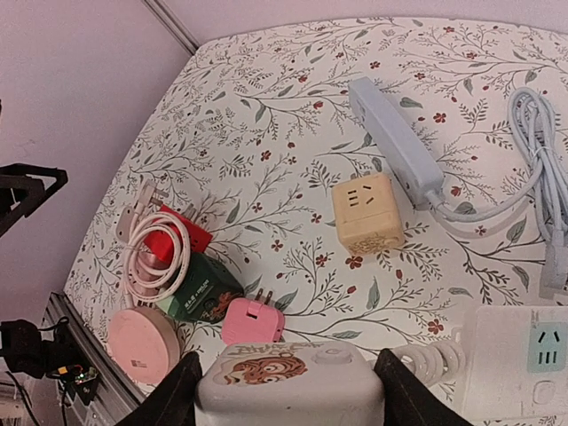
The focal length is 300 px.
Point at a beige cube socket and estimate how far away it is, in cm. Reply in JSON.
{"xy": [367, 219], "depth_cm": 25.0}
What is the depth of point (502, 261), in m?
0.230
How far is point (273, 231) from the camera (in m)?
0.357
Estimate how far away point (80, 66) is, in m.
0.508
